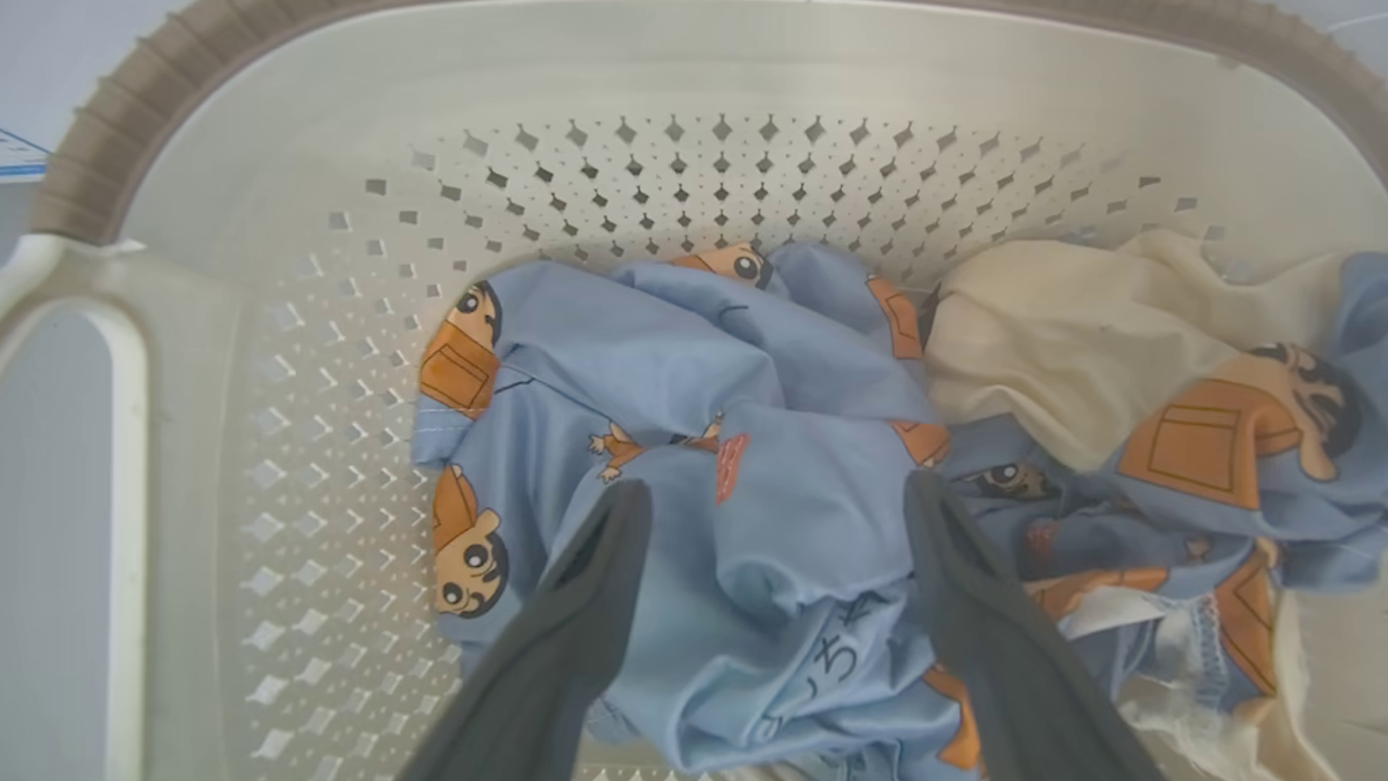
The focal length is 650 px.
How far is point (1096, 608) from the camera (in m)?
0.14
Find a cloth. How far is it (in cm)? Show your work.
Pixel: (712, 374)
Edges: (665, 264), (709, 769)
Apparent size = √((709 - 665)² + (769 - 264)²) = 507 px
Real size ≈ 14.1 cm
Depth = focal length × real size / apparent size = 650 × 14.1 / 507 = 18.1 cm
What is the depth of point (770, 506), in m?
0.16
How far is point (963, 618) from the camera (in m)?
0.08
